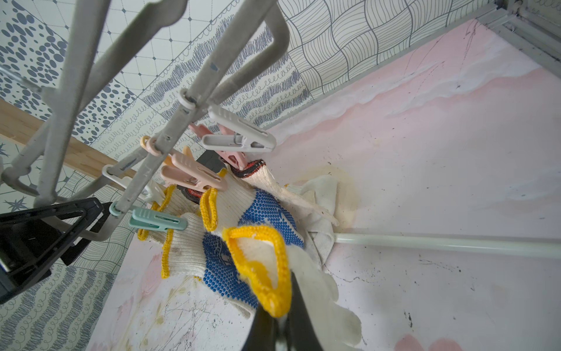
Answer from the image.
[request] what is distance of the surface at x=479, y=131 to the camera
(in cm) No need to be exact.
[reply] About 27 centimetres
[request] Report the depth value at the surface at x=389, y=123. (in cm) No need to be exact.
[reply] About 36 centimetres
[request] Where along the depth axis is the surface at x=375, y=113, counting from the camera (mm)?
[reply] About 387 millimetres
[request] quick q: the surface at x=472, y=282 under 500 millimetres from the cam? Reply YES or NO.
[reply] YES
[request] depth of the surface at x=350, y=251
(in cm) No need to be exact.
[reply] About 29 centimetres
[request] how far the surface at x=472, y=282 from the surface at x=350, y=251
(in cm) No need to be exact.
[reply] About 13 centimetres
